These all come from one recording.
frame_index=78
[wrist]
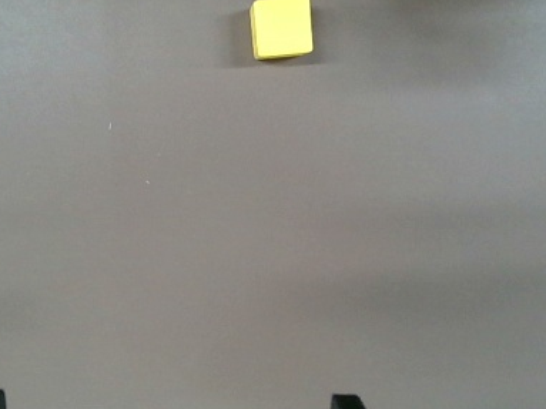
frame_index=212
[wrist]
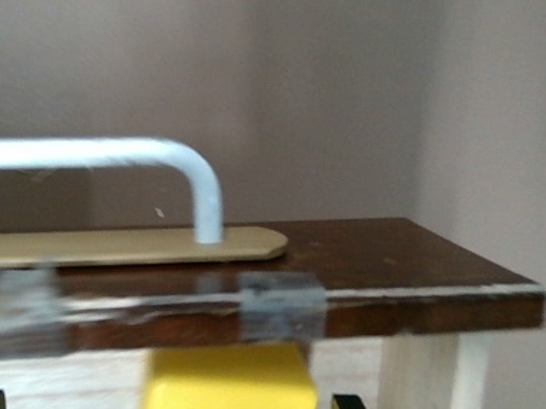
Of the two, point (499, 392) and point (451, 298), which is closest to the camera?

point (451, 298)

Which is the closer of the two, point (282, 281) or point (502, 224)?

point (282, 281)

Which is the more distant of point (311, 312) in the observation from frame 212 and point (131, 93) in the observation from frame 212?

point (131, 93) in the observation from frame 212

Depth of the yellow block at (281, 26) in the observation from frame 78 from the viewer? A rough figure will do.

488 millimeters

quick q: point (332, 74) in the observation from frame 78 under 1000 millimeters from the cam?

yes

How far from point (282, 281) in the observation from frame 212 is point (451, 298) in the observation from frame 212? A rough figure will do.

40 millimeters

